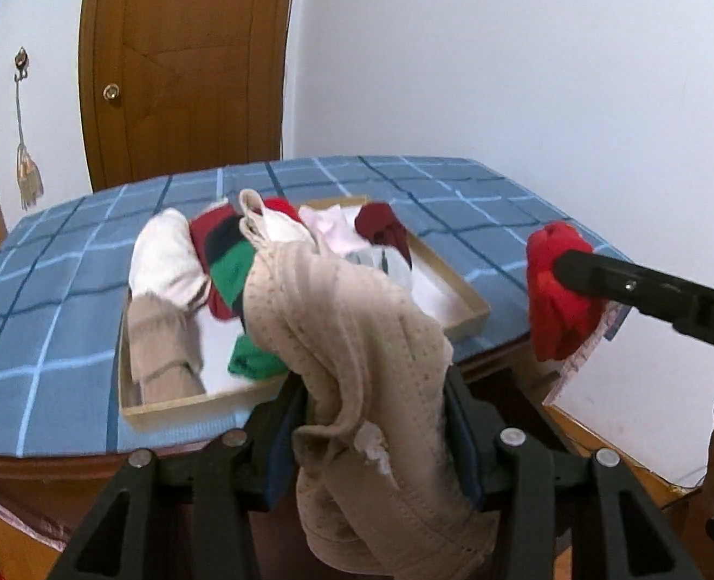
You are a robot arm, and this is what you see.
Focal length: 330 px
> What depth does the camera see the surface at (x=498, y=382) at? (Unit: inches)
14 inches
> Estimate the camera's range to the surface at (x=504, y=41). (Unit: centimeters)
61 centimeters
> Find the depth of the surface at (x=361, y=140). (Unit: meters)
1.16 meters
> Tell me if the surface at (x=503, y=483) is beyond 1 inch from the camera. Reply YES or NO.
YES
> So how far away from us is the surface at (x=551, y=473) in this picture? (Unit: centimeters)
6 centimeters
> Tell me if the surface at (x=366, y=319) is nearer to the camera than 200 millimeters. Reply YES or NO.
YES
